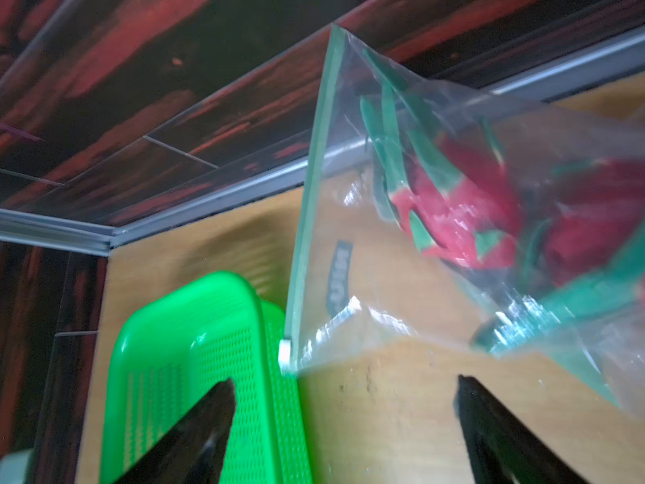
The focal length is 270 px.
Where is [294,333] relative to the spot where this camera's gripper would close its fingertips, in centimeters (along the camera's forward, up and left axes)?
(11.3, -1.5, 2.7)

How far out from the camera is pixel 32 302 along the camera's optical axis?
60.0cm

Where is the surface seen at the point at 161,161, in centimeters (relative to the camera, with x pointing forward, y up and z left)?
(41.2, 11.0, 23.4)

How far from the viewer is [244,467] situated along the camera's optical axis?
35.6 cm

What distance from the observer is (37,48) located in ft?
0.772

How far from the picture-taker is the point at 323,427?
1.042 feet

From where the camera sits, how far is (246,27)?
22.4cm

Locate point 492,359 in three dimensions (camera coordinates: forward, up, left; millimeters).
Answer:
(244, -102, -160)

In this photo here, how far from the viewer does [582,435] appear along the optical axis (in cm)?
20.4

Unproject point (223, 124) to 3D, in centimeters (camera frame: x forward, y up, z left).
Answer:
(33.9, 13.4, 12.0)

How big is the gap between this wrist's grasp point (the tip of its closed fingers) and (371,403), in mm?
234

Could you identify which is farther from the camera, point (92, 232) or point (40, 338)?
point (92, 232)

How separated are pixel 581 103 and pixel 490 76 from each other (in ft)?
0.296

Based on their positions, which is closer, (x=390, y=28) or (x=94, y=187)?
(x=390, y=28)

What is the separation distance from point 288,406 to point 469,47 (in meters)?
0.387

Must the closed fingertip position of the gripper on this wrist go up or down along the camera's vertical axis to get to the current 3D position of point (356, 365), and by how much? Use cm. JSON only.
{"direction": "down", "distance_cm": 8.2}

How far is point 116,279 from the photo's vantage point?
0.633 meters

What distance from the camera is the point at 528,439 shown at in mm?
63

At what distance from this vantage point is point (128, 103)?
30.0cm

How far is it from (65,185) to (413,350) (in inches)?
22.83

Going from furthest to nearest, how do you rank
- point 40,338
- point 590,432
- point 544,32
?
point 40,338 → point 544,32 → point 590,432

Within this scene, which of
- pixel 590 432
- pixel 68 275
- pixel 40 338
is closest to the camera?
pixel 590 432

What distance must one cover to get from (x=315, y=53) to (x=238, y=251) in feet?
0.960

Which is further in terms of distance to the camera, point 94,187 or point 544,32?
point 94,187

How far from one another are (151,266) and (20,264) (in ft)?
0.907

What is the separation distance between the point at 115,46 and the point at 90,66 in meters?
0.038

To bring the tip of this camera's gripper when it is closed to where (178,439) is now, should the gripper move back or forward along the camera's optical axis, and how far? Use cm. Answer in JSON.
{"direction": "back", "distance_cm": 1.9}
